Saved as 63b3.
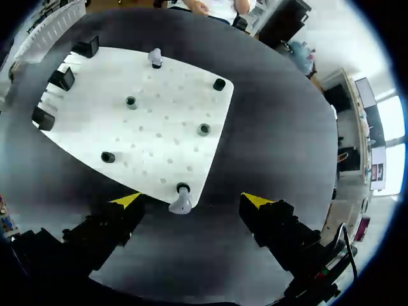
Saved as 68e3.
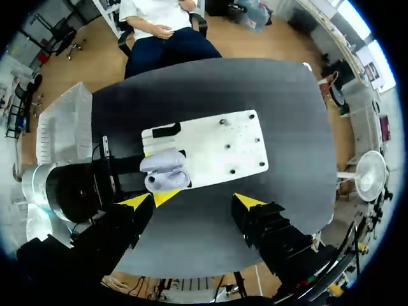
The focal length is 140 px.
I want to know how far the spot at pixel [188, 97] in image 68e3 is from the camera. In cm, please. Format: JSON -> {"estimate_cm": 33.1}
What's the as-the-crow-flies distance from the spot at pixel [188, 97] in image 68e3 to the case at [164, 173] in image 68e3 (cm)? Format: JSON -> {"estimate_cm": 25.1}
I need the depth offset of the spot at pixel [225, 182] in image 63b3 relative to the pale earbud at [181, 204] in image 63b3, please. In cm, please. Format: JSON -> {"estimate_cm": 4.8}
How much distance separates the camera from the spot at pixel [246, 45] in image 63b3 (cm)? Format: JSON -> {"estimate_cm": 18.9}
